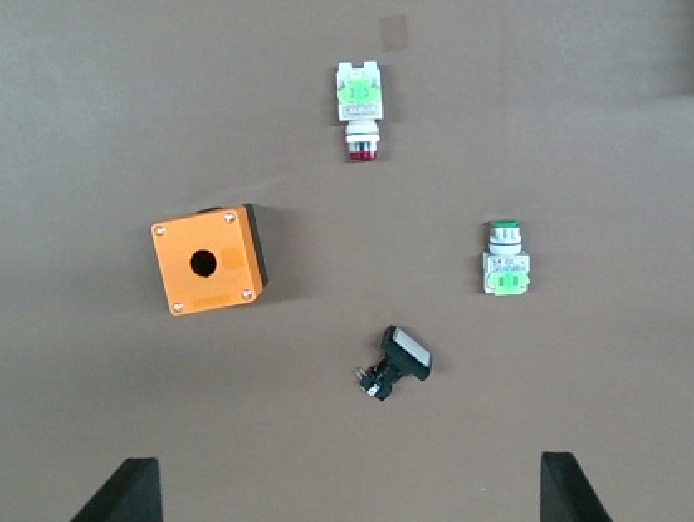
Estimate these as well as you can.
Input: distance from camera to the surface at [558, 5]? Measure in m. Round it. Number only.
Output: 0.54
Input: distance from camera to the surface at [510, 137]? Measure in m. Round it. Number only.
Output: 0.56
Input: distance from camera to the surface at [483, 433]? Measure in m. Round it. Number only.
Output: 0.61
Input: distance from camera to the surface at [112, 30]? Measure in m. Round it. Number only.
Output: 0.56
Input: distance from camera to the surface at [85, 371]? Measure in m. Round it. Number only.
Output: 0.62
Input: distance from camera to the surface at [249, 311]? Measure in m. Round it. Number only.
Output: 0.60
